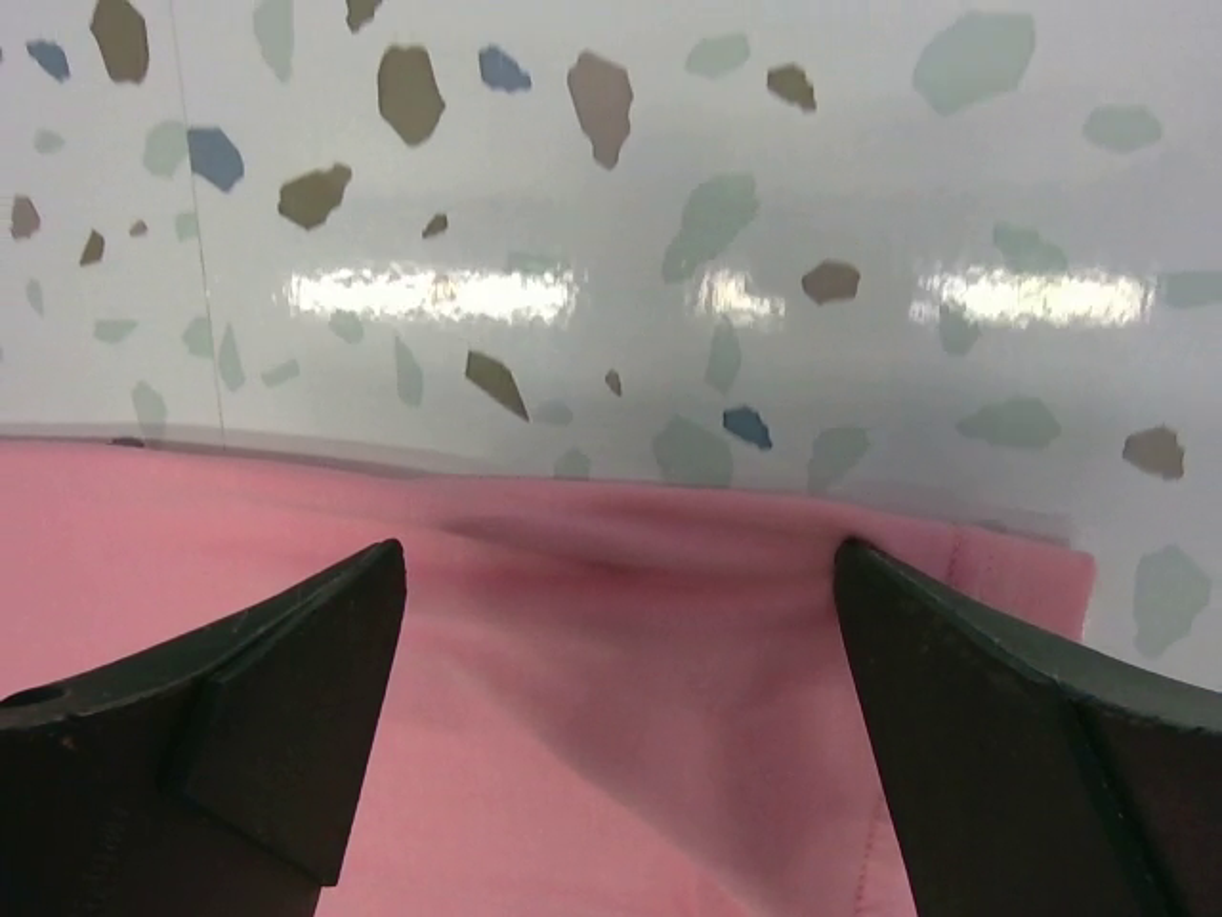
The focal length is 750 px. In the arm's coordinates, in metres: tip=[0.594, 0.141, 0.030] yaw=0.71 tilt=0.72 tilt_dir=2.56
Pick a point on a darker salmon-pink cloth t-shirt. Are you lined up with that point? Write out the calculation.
Darker salmon-pink cloth t-shirt: pixel (621, 734)
Going straight down, the gripper lands at: (629, 548)
Error right in the image ~ -0.002 m
Error up in the image ~ -0.046 m
Image right, in the arm's axes = (cos(yaw), sin(yaw)) = (cos(0.71), sin(0.71)) = (0.758, 0.652)
Image up, in the arm's axes = (-sin(yaw), cos(yaw)) = (-0.652, 0.758)
Move = error right * image right + error up * image up = -0.002 * (0.758, 0.652) + (-0.046) * (-0.652, 0.758) = (0.028, -0.036) m
New position = tip + move = (0.594, 0.141) + (0.028, -0.036) = (0.622, 0.105) m
Distance to move = sqrt(0.028**2 + (-0.036)**2) = 0.046 m
Lined up (within 0.02 m)? 0.046 >= 0.02, so no
